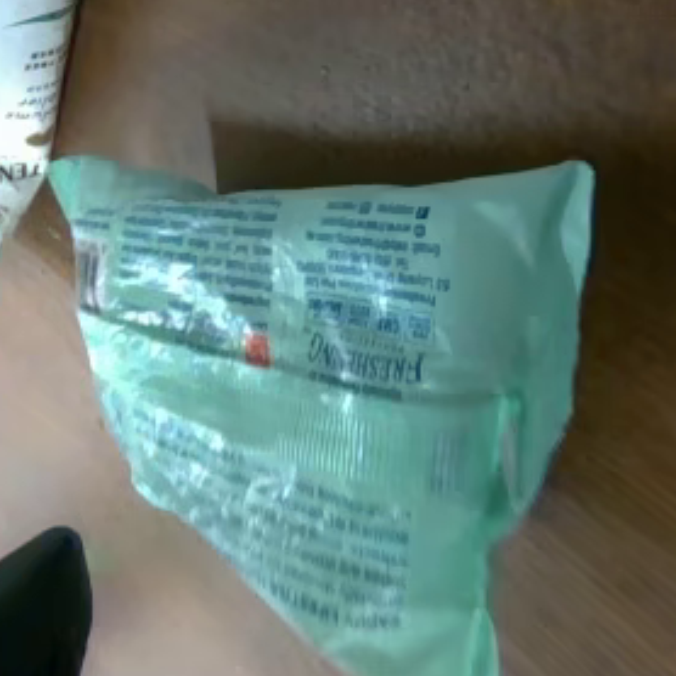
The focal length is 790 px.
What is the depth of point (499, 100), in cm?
11.4
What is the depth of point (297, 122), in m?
0.148
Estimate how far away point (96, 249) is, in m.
0.142
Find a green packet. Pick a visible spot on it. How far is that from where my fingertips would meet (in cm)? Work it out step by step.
Where the fingertips would meet: at (382, 574), depth ≈ 9.5 cm
Green packet: at (334, 334), depth ≈ 10.4 cm
Ahead = object depth - fingertip depth = 10.4 - 9.5 = 0.9 cm
Right of the fingertips ≈ -0.6 cm
Down from the fingertips ≈ -2.8 cm
Total distance = sqrt(ahead^2 + right^2 + down^2) = sqrt(0.9^2 + (-0.6)^2 + (-2.8)^2) = 3.0 cm
